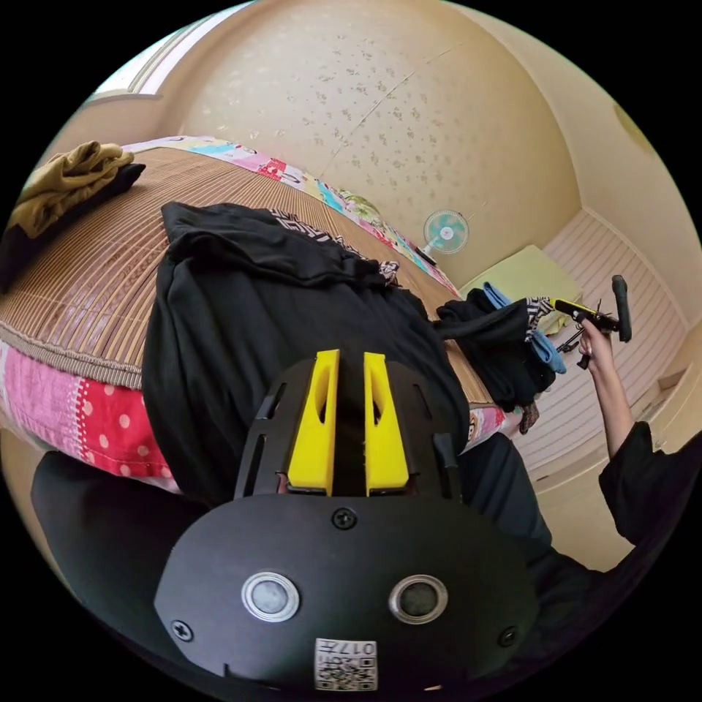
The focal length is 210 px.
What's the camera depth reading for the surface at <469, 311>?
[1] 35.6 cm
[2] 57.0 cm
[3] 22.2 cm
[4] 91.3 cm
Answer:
2
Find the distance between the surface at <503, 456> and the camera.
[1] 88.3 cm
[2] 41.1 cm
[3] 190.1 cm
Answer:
2
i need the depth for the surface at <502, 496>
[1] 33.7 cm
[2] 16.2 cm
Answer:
1
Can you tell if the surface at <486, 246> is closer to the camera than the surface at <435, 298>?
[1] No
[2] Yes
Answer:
1
